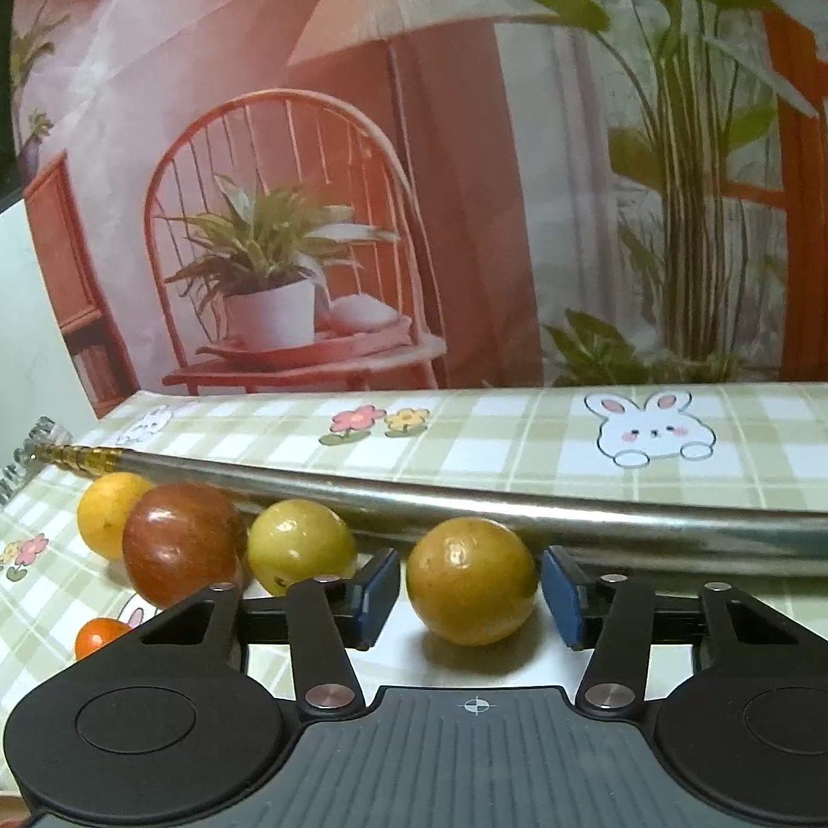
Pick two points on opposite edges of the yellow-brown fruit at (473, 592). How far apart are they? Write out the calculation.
Actual size ≈ 4.7 cm
Edge pixels: (459, 517), (484, 646)
Size in pixels = sqrt((484 - 459)^2 + (646 - 517)^2) = 131 px
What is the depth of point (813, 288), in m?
0.403
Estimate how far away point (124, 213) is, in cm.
48.9
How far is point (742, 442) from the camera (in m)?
0.244
